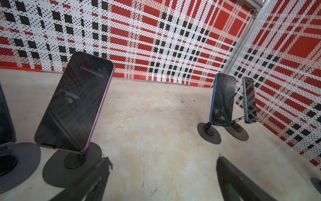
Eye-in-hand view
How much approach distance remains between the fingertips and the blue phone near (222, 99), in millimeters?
About 242 millimeters.
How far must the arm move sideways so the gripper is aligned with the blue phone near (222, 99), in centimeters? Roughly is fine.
18 centimeters to the right.
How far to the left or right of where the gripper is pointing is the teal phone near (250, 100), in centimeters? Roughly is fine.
31 centimeters to the right.
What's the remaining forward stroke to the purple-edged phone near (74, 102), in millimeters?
About 98 millimeters.
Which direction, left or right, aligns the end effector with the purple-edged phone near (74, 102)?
Left.
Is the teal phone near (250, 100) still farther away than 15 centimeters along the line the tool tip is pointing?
Yep.
